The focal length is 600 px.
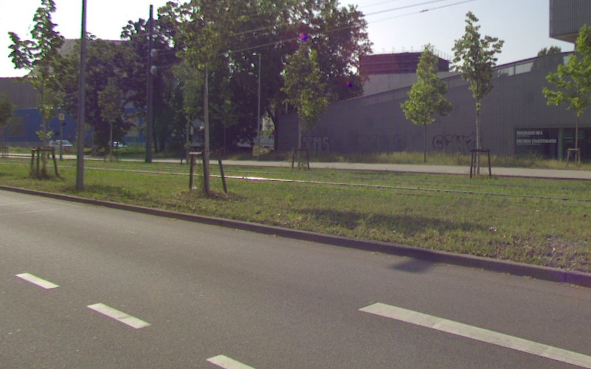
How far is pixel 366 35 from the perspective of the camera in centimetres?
7446

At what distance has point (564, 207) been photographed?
1044cm

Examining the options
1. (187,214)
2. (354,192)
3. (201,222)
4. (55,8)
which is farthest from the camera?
(55,8)

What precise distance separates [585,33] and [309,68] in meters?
16.3

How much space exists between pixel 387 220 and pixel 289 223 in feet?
5.04

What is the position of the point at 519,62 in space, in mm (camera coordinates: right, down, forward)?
(15655, -8300, 39771)

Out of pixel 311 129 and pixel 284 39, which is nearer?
pixel 311 129

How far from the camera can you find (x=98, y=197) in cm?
1494

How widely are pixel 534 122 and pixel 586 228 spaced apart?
3360 cm

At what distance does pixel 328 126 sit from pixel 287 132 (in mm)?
6571

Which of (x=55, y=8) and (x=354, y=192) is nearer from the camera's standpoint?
(x=354, y=192)

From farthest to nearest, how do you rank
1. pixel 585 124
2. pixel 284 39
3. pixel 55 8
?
pixel 284 39 → pixel 585 124 → pixel 55 8

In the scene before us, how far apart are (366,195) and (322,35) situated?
203ft

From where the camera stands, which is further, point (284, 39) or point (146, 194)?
point (284, 39)

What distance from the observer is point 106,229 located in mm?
10606

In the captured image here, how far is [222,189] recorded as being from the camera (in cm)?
1707

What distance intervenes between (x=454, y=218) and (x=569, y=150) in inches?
1010

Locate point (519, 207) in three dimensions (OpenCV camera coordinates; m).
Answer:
(4.18, 0.44, 10.79)

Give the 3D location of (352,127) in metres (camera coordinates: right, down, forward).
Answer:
(5.29, -5.03, 54.59)

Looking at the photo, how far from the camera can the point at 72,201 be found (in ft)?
48.5

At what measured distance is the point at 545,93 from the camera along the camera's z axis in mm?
38227

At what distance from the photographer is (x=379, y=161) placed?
41.8 metres

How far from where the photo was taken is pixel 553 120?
124ft
